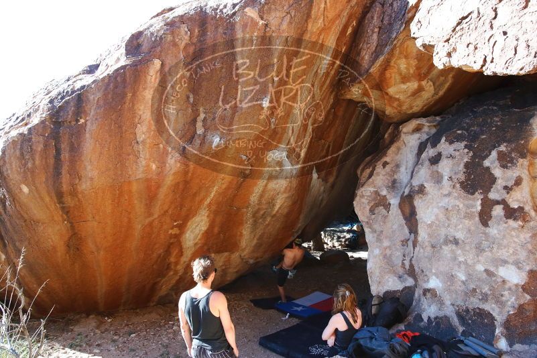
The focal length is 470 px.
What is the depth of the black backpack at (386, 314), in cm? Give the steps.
Opposite edges: (361, 310), (407, 311)
Actual size ≈ 38.1 cm
Apparent size = √((407 − 361)² + (311 − 310)²) = 46 px
Depth = focal length × actual size ÷ apparent size = 470 × 38.1 ÷ 46 = 389.3 cm
